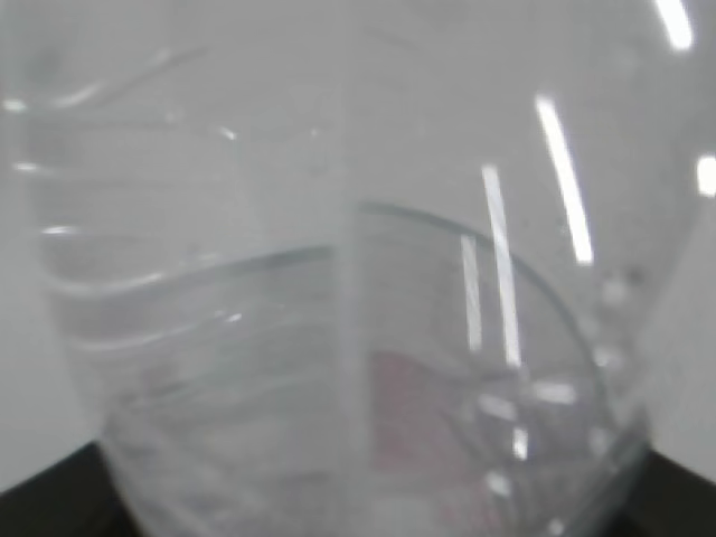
Q1. From where this photo was taken, how far away is pixel 24,382?
A1. 0.395 meters

Q2. Tell me how far it is between pixel 24,382 and pixel 36,377.
A2. 0.009 meters

Q3. pixel 34,364 further than 0.2 meters from cam
A3. yes

Q4. What distance separates pixel 36,377 from the camera?
A4. 0.396 meters

